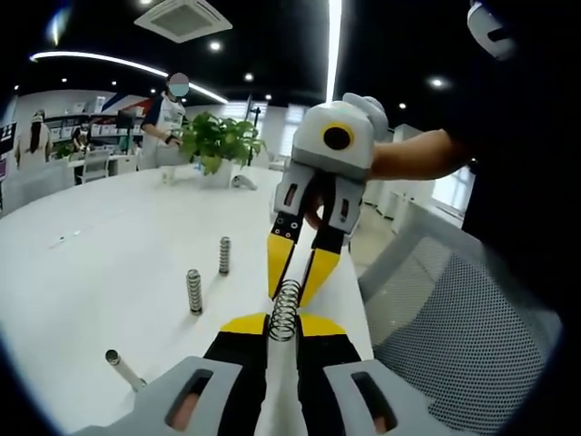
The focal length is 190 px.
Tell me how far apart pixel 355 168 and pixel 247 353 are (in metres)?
0.17

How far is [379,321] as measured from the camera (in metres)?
0.25

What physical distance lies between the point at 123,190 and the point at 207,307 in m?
0.69

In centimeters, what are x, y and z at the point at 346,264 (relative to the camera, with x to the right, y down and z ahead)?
(11.8, 7.9, 36.3)

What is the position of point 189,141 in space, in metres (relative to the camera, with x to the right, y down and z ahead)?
(-0.406, -0.349, 0.673)

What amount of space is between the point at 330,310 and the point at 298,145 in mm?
206

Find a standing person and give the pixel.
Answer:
(167, 123)

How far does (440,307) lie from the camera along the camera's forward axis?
0.17m

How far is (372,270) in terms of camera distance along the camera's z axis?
31.1 cm

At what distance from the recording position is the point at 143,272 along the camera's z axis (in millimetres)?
219

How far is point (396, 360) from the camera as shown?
0.16m

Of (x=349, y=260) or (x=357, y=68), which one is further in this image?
(x=357, y=68)

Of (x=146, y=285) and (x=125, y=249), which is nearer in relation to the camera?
(x=146, y=285)

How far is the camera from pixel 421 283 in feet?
0.72

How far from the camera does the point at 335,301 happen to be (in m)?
0.26

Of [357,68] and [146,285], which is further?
[357,68]

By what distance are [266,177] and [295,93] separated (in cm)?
389.8

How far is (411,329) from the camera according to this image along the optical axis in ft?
0.60
